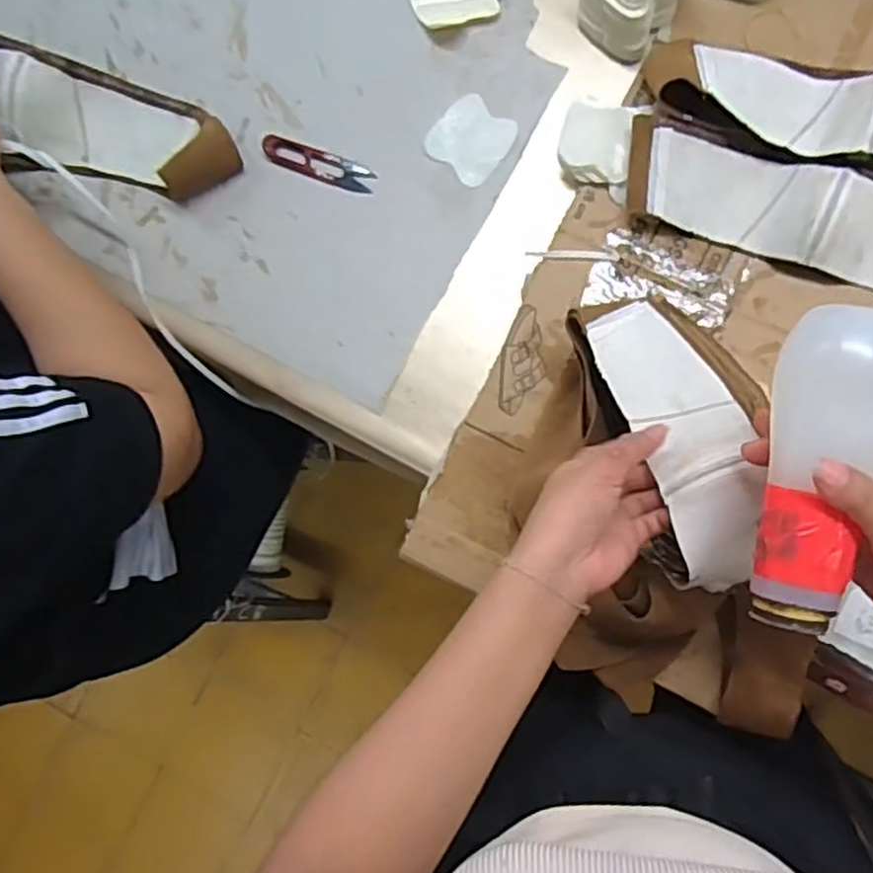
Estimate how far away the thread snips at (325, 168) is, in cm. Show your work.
Opposite edges: (261, 141), (375, 181)
True size ≈ 10.5 cm
Apparent size = √((375 − 261)² + (181 − 141)²) = 121 px
Focal length ≈ 740 px
Distance from the camera = focal length × true size ÷ apparent size = 740 × 10.5 ÷ 121 = 64.2 cm
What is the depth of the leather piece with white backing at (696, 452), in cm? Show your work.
Opposite edges: (657, 301), (705, 592)
True size ≈ 20.2 cm
Apparent size = √((705 − 657)² + (592 − 301)²) = 295 px
Distance from the camera = focal length × true size ÷ apparent size = 740 × 20.2 ÷ 295 = 50.7 cm
